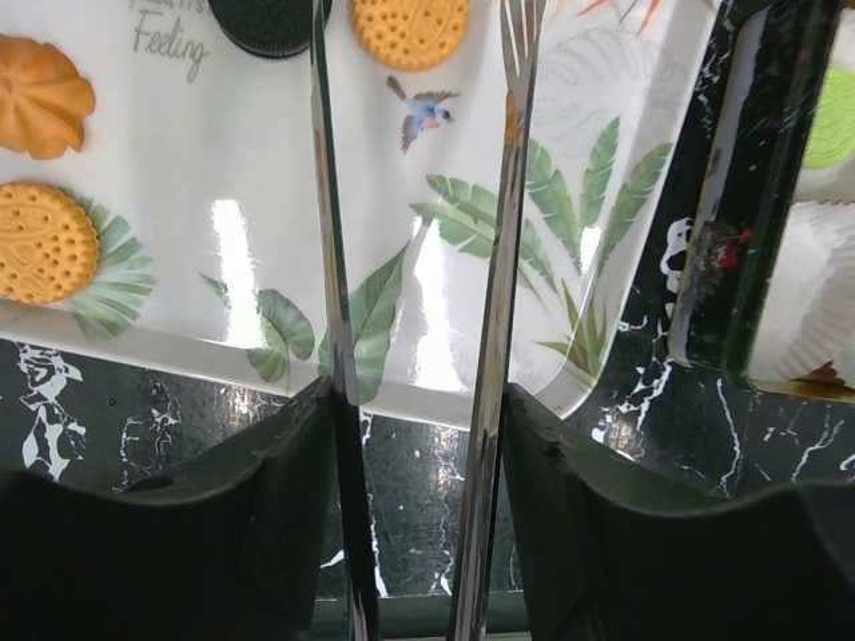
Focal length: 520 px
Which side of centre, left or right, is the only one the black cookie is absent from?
Right
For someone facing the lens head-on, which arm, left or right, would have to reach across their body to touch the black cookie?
Left
